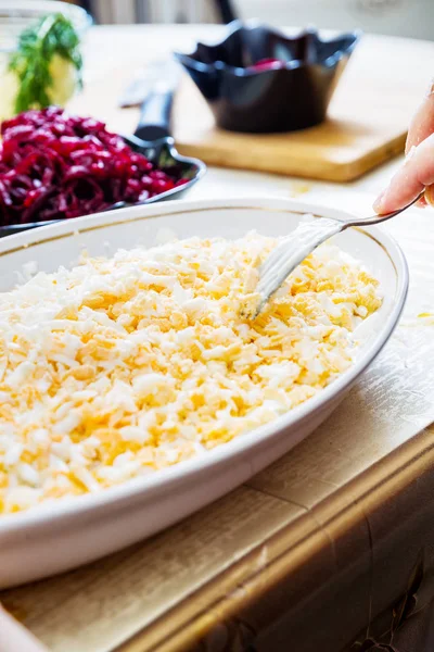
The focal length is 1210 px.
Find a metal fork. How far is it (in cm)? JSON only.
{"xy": [304, 249], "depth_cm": 62.6}
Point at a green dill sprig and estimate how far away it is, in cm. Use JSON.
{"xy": [41, 59], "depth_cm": 93.6}
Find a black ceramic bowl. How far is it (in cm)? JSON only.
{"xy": [268, 79], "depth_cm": 91.1}
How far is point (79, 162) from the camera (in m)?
0.789
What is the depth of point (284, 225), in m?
0.704
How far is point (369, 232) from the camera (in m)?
0.668
